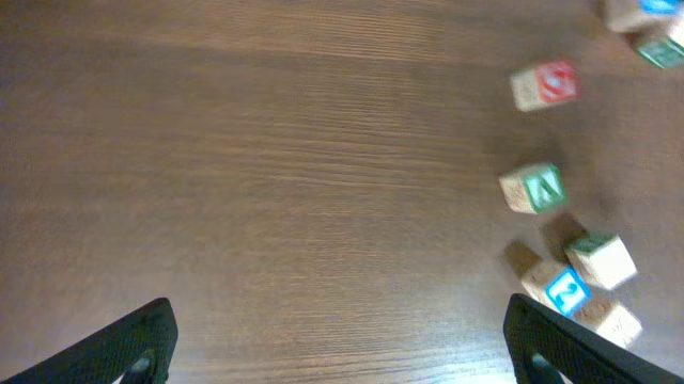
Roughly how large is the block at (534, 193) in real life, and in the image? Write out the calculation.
Real span ≈ 4.0 cm
Endpoints: (526, 166), (541, 213)
Apparent span = sqrt((541 - 526)^2 + (213 - 166)^2) = 49 px
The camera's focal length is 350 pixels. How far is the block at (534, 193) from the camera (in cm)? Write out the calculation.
Distance = focal length * real span / apparent span = 350 * 4.0 / 49 = 28.6 cm
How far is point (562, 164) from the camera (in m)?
0.301
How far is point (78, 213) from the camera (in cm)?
25.9
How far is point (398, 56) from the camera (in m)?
0.285
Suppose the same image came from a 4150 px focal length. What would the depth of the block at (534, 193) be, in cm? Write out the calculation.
Distance = focal length * real span / apparent span = 4150 * 4.0 / 49 = 338.8 cm
